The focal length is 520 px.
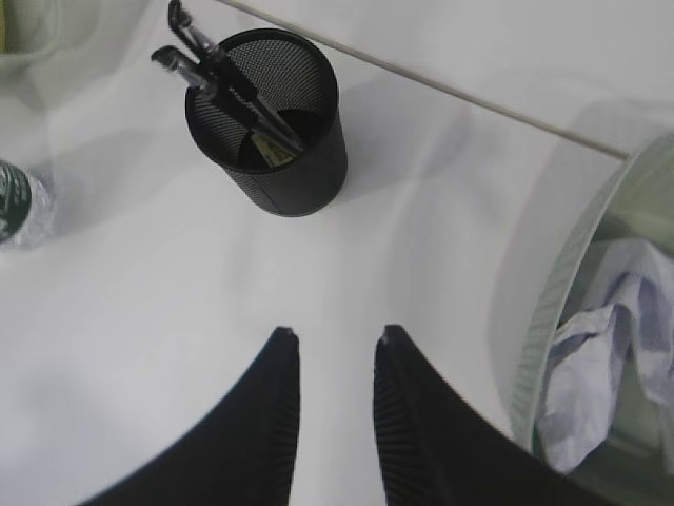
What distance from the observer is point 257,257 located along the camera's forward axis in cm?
36.3

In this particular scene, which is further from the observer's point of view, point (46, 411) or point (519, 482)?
point (46, 411)

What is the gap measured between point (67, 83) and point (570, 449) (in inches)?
16.65

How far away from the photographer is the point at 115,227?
0.379m

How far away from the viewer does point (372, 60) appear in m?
0.389

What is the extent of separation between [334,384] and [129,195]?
202 mm

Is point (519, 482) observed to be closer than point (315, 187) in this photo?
Yes

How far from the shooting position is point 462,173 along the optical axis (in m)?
0.361

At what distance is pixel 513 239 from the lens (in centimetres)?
34.7

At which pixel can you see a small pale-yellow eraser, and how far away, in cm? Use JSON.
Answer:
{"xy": [276, 154], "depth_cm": 36.2}

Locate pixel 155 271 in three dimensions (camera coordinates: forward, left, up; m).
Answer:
(0.369, 0.130, -0.027)

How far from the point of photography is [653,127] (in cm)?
35.4

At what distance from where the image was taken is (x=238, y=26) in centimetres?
40.5

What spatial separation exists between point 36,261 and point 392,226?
0.260 metres

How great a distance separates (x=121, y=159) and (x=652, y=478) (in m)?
0.406

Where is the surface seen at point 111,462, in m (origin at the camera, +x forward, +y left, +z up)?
(0.345, 0.151, -0.151)

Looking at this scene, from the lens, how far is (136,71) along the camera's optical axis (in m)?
0.405

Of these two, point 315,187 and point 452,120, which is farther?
point 452,120
